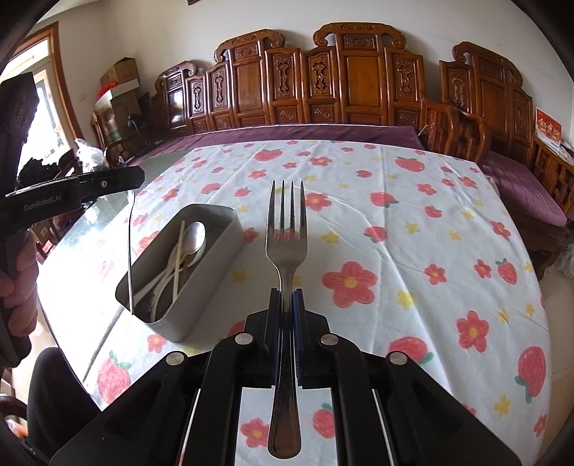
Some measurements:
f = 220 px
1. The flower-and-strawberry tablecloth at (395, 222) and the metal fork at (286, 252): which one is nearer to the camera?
The metal fork.
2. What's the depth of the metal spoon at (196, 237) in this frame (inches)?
12.3 in.
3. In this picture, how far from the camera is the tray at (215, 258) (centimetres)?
28.0 cm.
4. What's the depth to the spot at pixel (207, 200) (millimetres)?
466 mm.
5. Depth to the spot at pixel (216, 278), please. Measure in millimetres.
287 mm.
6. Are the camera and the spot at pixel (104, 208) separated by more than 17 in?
Yes.
